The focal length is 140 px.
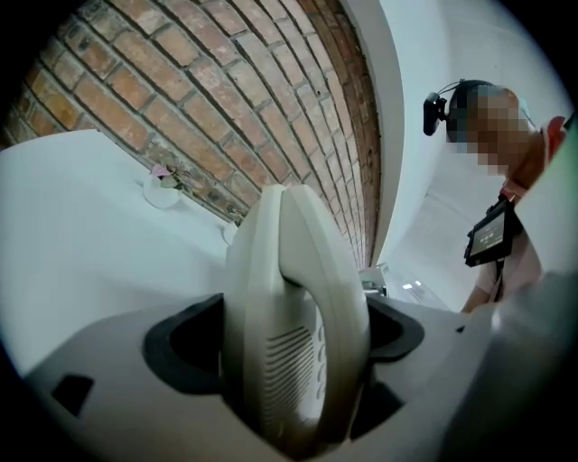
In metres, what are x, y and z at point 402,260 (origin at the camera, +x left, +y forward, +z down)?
(-2.451, 2.432, 0.673)

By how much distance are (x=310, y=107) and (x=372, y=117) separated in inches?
12.95

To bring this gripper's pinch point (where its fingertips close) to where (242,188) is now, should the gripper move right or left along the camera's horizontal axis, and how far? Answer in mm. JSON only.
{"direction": "left", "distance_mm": 129}

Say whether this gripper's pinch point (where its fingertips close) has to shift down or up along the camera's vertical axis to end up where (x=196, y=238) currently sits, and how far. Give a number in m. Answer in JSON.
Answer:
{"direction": "up", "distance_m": 0.038}

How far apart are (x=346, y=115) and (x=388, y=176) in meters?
0.42

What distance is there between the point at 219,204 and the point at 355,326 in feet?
1.17

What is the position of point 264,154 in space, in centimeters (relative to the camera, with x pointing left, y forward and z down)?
(6.3, 31.1, -18.6)

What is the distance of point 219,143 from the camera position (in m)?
0.24

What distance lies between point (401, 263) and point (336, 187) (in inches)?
124.83

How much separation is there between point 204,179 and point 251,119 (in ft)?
0.56

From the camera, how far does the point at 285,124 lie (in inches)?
11.40

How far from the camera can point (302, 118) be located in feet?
0.98

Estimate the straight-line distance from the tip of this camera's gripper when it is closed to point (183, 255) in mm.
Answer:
153

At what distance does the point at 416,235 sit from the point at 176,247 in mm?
3008

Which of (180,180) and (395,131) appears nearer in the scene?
(180,180)

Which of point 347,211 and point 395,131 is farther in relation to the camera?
point 347,211

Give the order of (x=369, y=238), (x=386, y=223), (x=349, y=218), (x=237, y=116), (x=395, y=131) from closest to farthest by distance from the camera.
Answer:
(x=237, y=116) < (x=395, y=131) < (x=349, y=218) < (x=386, y=223) < (x=369, y=238)

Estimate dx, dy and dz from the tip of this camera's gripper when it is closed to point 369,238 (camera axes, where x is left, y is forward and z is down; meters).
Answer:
(-0.814, 1.167, 0.041)

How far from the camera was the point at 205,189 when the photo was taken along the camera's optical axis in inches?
11.06

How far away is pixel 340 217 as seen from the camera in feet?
2.29

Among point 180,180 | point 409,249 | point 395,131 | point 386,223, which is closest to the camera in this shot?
point 180,180

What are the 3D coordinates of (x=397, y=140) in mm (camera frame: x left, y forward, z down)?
(-429, 397, -355)

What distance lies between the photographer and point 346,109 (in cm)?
33.9

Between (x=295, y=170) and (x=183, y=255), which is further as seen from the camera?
(x=295, y=170)

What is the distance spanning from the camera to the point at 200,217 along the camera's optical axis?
253mm

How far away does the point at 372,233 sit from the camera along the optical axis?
1229 millimetres

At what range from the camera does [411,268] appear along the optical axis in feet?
7.59
